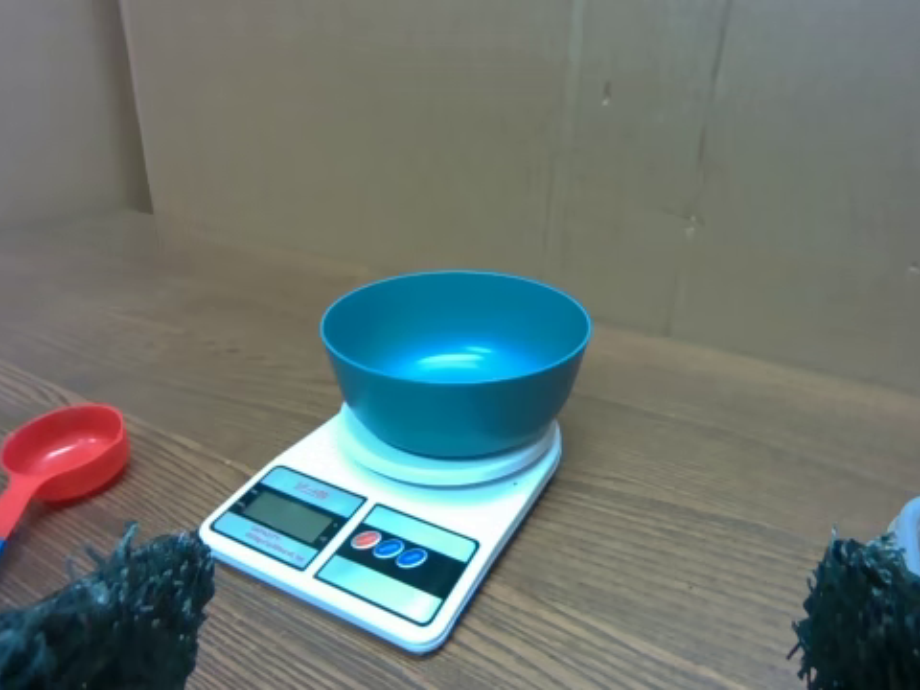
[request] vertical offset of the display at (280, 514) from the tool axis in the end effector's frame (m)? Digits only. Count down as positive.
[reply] 0.159
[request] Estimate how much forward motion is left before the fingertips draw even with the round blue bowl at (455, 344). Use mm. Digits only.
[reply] 354
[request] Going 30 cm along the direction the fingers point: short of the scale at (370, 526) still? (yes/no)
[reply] No
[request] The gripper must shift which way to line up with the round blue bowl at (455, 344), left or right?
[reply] left
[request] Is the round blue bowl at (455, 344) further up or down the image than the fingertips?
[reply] Up
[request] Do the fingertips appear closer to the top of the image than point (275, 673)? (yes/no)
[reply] Yes
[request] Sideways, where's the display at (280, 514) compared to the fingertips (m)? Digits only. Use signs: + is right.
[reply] -0.132
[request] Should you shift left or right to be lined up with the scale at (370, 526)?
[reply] left
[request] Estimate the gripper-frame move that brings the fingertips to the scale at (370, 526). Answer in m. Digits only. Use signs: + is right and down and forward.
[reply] [-0.080, 0.160, 0.193]
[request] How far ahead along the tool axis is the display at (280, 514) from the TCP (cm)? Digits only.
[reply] 20.1
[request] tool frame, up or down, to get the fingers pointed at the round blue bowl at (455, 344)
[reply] down
